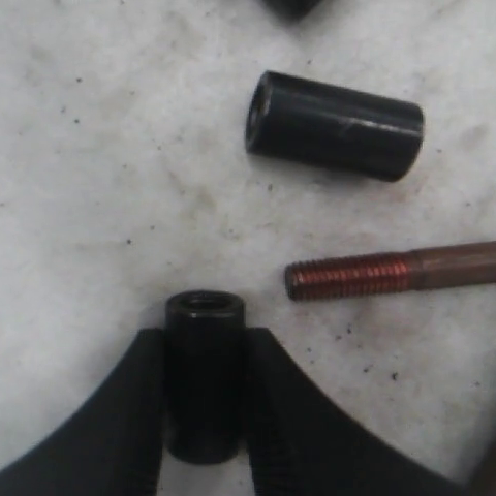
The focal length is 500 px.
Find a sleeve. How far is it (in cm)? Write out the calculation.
Position in the image: (202, 351)
Endpoints: (205, 290), (205, 464)
Span in pixels = 464 - 290 = 174 px
Actual span ≈ 3.7 cm
Depth = focal length · actual span / span in pixels = 500 · 3.7 / 174 = 10.6 cm
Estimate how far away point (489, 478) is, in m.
0.12
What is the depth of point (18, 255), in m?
0.12
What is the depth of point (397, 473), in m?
0.06
